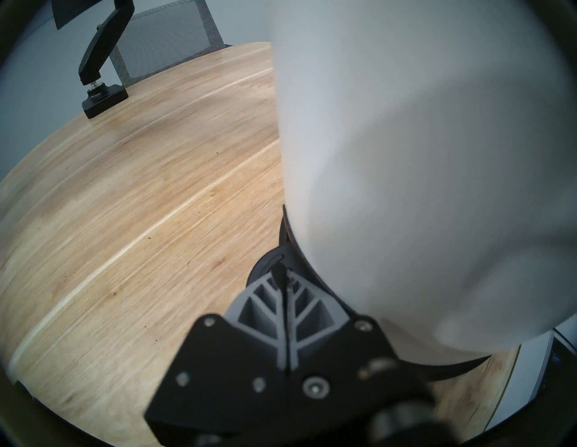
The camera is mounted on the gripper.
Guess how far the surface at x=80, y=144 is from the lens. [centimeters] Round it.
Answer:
It's 30 cm away.
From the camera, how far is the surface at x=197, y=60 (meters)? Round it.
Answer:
Roughly 0.53 m from the viewpoint.
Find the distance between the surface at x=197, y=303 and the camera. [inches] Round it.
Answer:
I'd say 5 in.
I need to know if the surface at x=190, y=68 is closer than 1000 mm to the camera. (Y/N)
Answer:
Y.
